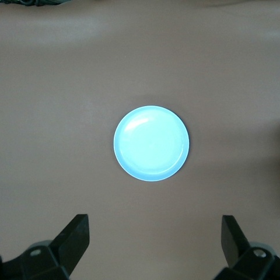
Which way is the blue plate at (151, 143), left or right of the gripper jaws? left
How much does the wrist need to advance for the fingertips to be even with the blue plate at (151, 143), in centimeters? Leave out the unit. 40.4
